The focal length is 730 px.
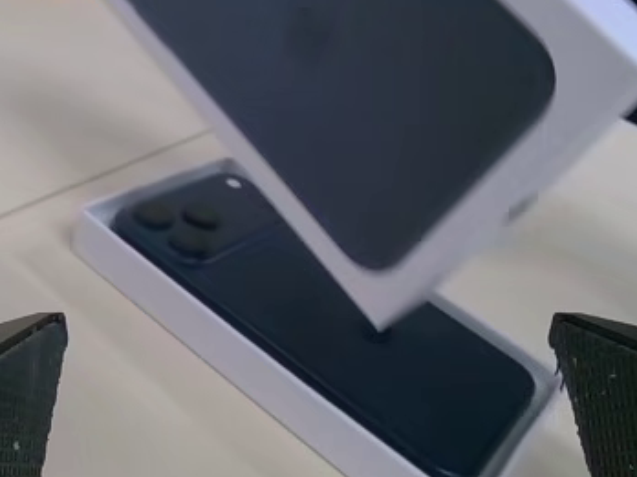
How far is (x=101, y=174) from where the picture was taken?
1.073 feet

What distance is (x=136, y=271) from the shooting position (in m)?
0.260

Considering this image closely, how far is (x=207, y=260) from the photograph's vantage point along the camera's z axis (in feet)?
0.880

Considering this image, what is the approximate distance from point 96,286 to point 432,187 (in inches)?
6.32

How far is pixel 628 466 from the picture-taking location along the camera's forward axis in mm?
87

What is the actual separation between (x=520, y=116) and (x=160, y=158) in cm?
24.6

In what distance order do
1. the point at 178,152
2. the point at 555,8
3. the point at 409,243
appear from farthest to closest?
the point at 178,152 → the point at 409,243 → the point at 555,8

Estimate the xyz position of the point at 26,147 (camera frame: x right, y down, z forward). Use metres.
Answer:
(-0.134, -0.042, 0.323)

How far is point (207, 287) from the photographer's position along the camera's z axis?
0.838 ft

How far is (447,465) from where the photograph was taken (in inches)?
8.86

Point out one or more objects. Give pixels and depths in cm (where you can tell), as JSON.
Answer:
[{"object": "phone", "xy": [335, 326]}, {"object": "white box", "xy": [266, 381], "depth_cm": 24.1}]

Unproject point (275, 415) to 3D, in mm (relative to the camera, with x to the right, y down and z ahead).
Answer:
(-15, 60, 241)

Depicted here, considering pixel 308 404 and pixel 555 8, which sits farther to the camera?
pixel 308 404

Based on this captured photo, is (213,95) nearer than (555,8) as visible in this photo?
No

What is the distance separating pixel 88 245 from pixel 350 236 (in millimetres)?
134

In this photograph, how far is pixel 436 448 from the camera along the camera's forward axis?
23.0 cm

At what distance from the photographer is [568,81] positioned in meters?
0.131

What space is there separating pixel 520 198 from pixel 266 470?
12.8 cm
